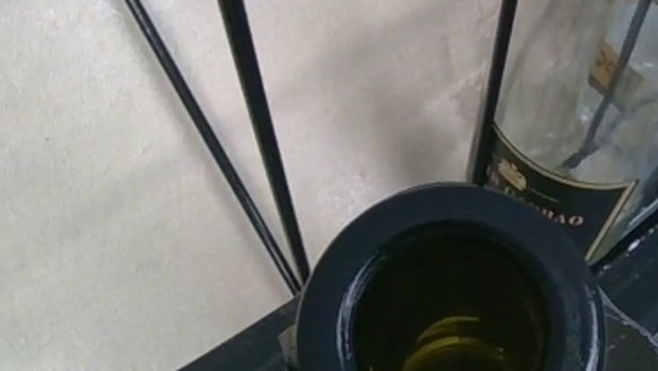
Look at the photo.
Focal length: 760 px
<question>Can you tell me whether point (465, 215) or point (78, 159) is closer to the camera?</question>
<answer>The nearer one is point (465, 215).</answer>
<question>Can you tell me whether point (298, 199) or point (461, 213) is closer to the camera?</question>
<answer>The nearer one is point (461, 213).</answer>
<question>Can you tell me whether point (632, 169) or point (51, 11) is closer to the camera?</question>
<answer>The nearer one is point (632, 169).</answer>
<question>Using depth, how far is point (461, 213) from point (632, 169) in mm?</question>
<answer>That's roughly 212 mm.</answer>
<question>How much distance separates the camera from point (136, 282) in mm?</question>
<answer>344 mm.</answer>
<question>Using depth, how far is point (298, 199) from point (51, 11) in mm?</question>
<answer>roughly 125 mm</answer>
